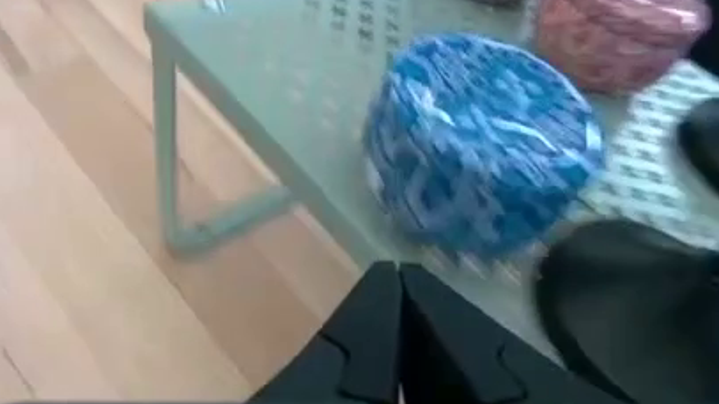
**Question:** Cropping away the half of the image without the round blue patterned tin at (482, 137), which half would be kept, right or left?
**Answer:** right

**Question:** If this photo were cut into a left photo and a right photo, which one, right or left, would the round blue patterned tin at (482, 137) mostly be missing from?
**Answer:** left

